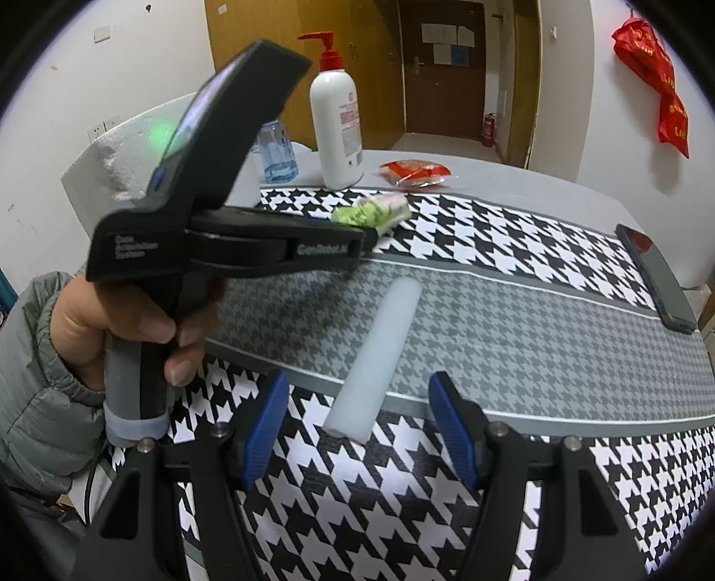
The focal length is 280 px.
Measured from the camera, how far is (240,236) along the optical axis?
0.083m

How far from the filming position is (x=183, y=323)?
0.370ft

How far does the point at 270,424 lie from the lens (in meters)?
0.087

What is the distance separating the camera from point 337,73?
216 mm

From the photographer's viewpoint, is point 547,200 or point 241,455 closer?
point 241,455

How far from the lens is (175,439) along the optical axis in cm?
12.6

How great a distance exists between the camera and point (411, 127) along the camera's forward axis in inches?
122.61

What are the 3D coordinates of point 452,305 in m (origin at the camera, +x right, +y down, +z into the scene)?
(0.064, 0.001, 0.177)

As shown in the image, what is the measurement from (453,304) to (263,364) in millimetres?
130

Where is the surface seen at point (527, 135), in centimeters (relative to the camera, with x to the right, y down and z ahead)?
(158.2, -157.3, 182.1)

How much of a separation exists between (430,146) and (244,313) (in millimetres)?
3230

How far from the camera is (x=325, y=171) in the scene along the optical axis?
29.4 centimetres

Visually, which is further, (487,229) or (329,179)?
(329,179)

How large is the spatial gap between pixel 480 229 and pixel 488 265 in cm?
5.2

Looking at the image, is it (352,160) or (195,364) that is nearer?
(195,364)

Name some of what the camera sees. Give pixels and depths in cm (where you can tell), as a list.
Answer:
- white foam cylinder (380, 353): 14.7 cm
- dark phone (657, 282)

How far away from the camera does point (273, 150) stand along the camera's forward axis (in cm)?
32.3

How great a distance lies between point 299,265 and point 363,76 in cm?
224.5
